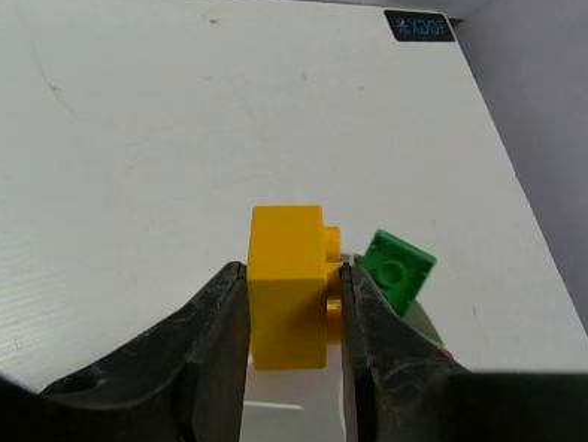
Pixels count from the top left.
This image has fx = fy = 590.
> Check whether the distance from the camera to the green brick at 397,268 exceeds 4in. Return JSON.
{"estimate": true}
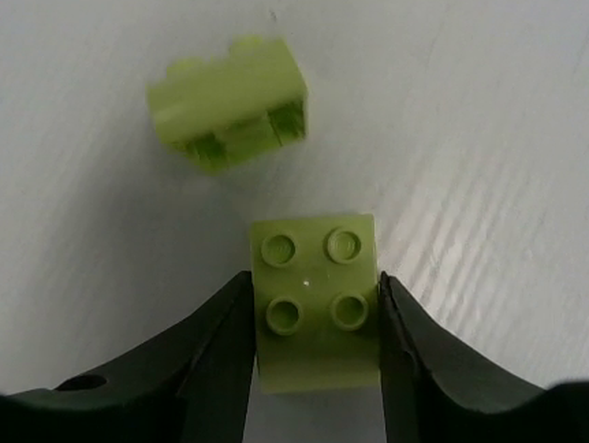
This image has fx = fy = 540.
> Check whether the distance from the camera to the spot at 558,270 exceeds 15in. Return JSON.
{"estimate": false}
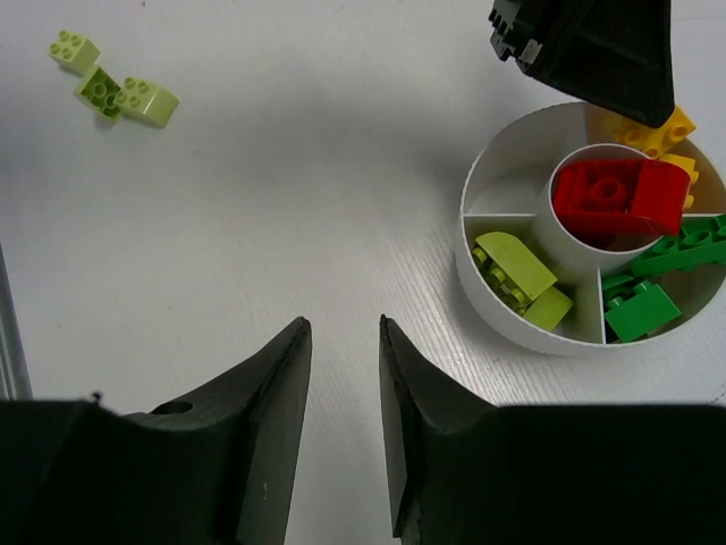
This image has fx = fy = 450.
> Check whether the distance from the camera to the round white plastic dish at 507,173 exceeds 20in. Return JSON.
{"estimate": false}
